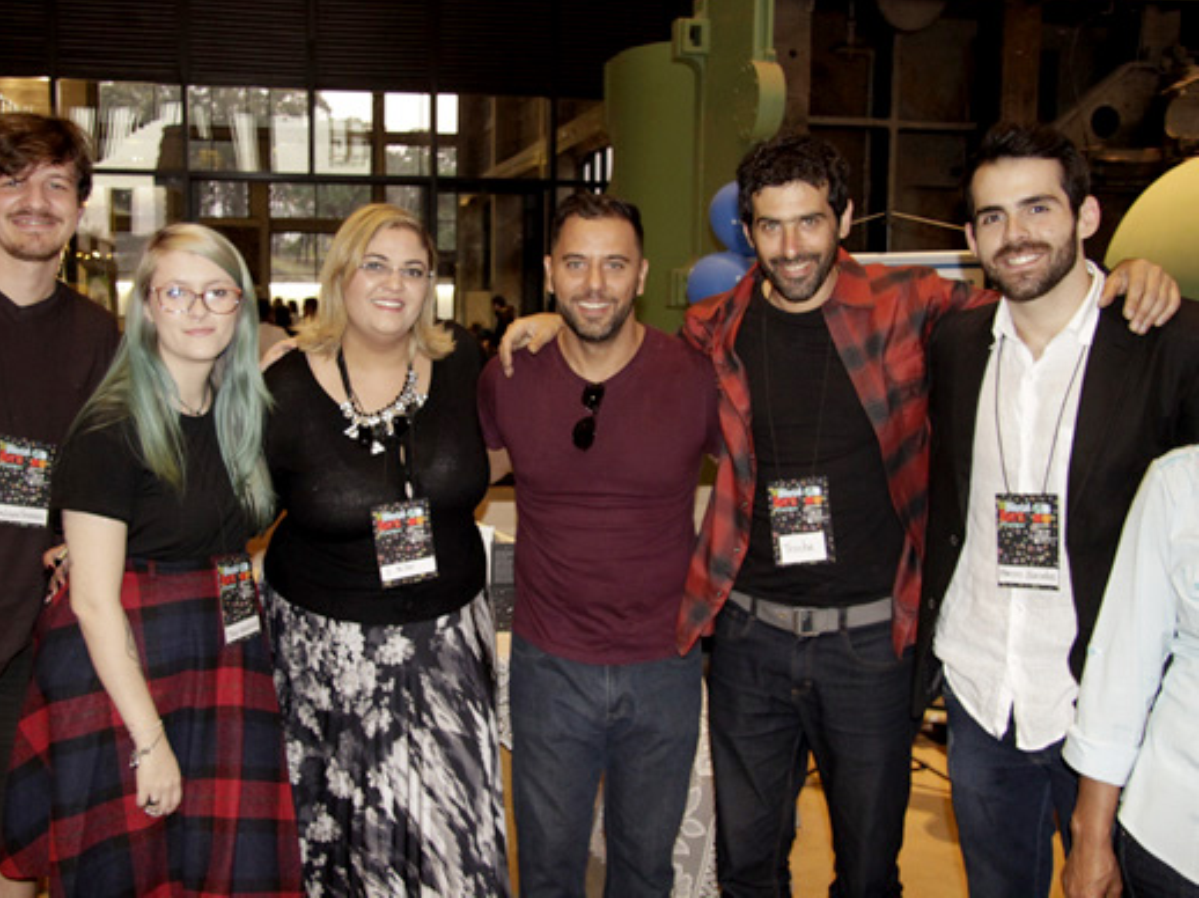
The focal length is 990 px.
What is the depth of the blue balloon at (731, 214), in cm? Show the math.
Endpoints: (728, 182), (744, 256)
True span ≈ 29.3 cm
Apparent span = √((744 − 728)² + (256 − 182)²) = 76 px
Distance from the camera = focal length × true span / apparent span = 990 × 29.3 / 76 = 381.7 cm
